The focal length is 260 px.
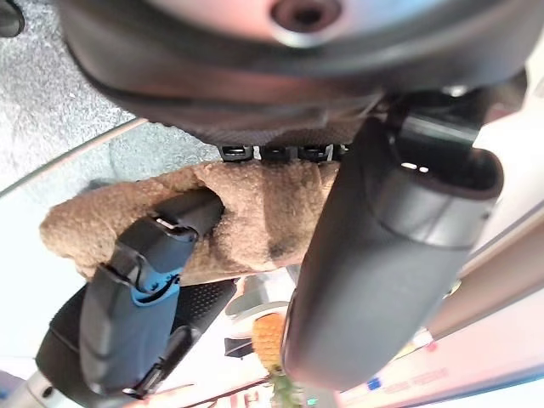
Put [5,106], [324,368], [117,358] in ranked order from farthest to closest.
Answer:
[5,106] > [117,358] > [324,368]

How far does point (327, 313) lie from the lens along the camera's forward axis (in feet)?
0.26

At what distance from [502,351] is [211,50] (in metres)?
1.77

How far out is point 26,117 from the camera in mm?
506

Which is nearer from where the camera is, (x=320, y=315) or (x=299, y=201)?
(x=320, y=315)

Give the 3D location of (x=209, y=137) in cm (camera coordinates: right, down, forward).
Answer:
(-2.7, -2.8, 9.3)

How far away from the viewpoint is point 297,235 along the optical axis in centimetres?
13.4

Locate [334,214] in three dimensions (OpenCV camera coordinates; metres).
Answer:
(0.013, 0.000, 0.070)

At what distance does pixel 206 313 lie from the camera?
0.628 ft

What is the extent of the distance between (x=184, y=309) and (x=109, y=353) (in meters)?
0.06

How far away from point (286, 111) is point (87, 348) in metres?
0.14

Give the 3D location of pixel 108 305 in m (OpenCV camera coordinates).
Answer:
(-0.077, 0.039, 0.111)

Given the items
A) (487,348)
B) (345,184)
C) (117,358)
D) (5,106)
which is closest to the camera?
(345,184)

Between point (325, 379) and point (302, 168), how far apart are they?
0.299 feet

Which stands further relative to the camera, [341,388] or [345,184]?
[341,388]

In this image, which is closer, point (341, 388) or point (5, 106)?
point (341, 388)

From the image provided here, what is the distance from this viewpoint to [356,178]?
6.2 cm

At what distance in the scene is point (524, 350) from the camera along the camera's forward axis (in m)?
1.17

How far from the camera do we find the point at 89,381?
0.13m

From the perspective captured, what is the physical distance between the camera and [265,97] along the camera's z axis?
0.179ft

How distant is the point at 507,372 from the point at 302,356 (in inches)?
67.88

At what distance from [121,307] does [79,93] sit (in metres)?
0.58

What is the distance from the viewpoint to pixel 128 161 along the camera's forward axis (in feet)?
2.06
